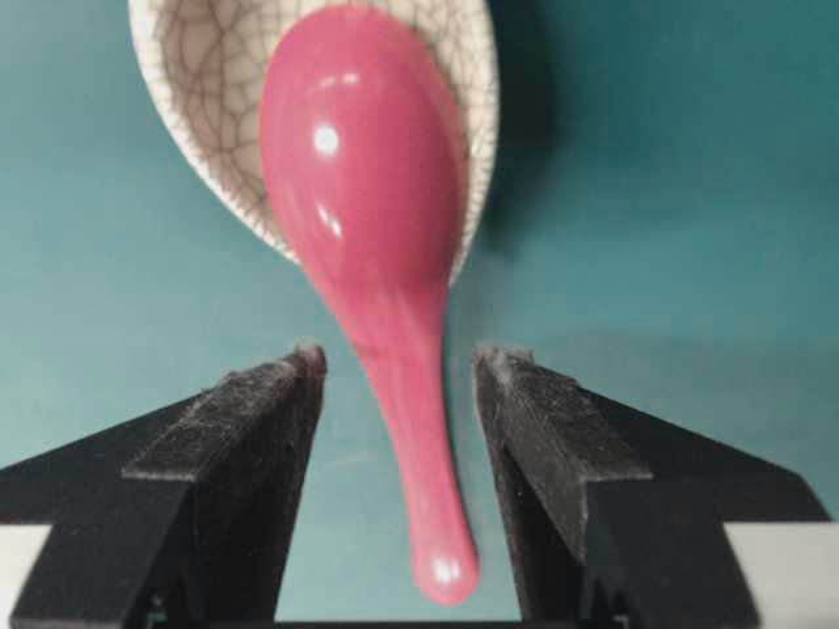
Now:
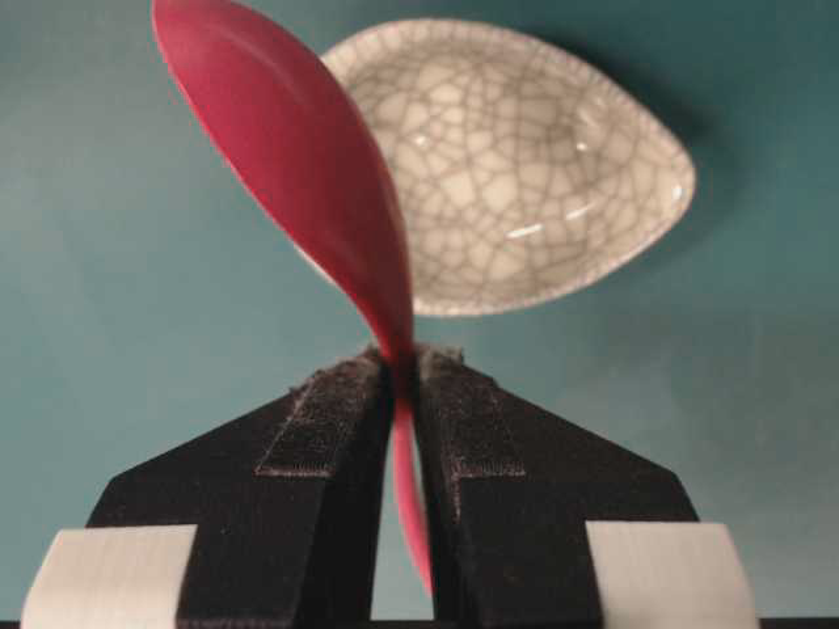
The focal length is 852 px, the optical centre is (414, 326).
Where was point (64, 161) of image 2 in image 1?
out of view
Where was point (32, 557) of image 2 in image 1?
out of view
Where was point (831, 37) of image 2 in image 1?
[695, 87]
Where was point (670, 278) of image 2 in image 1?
[480, 285]
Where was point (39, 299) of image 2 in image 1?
out of view
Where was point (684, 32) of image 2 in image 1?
[559, 37]
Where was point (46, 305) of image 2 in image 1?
out of view
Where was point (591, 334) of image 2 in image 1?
hidden
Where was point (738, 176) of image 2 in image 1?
[572, 200]
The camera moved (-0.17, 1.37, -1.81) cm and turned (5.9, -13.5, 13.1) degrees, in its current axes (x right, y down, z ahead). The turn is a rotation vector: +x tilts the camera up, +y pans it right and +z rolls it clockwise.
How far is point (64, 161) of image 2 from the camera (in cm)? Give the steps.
Match in image 1: out of view, so can't triangulate
Depth by eye ≈ 21.7 cm
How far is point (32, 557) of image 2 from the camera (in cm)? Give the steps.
Match in image 1: out of view, so can't triangulate
Depth by eye ≈ 25.9 cm
